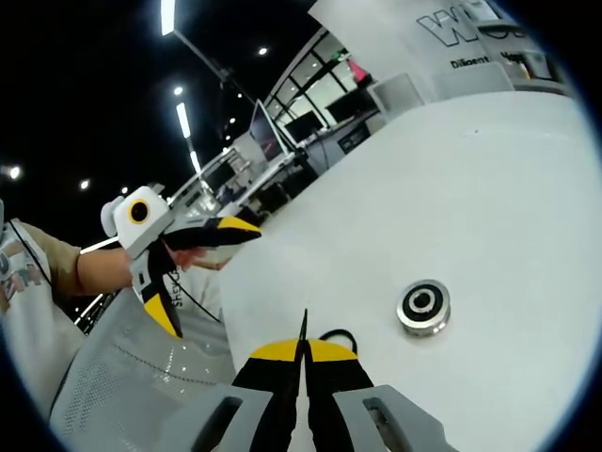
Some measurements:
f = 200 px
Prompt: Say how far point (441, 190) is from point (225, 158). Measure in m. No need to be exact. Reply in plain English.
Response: The estimated distance from point (225, 158) to point (441, 190) is 4.60 metres.

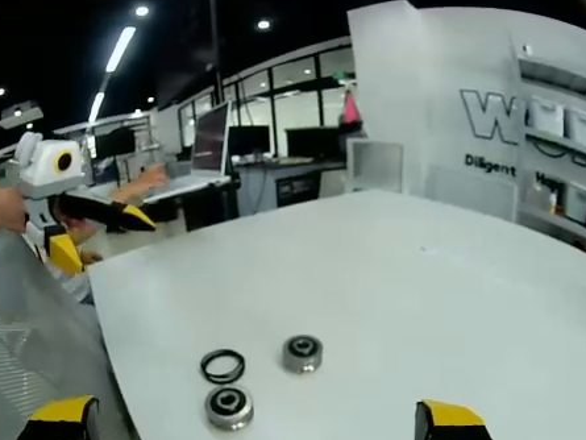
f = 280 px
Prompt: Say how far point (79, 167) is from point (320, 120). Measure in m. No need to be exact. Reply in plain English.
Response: The estimated distance from point (320, 120) to point (79, 167) is 3.50 metres.

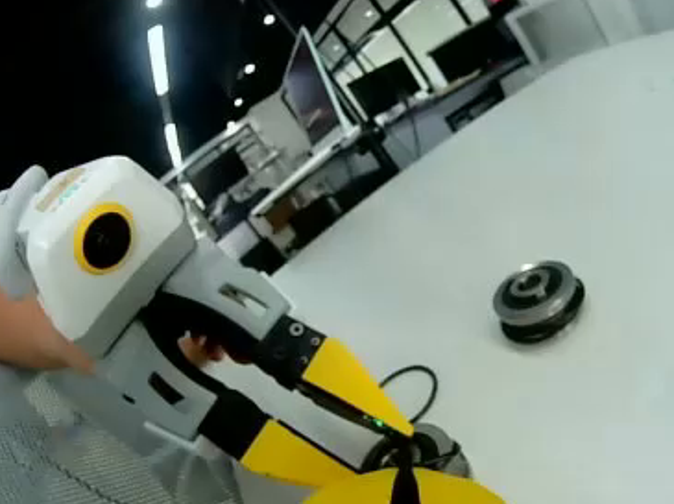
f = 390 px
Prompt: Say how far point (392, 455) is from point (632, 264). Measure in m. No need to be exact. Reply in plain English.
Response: The estimated distance from point (632, 264) to point (392, 455) is 0.15 metres.

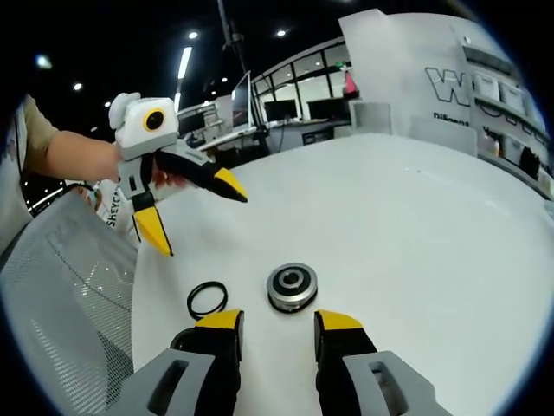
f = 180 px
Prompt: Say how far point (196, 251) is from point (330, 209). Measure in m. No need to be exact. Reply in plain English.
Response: The estimated distance from point (330, 209) to point (196, 251) is 0.20 metres.

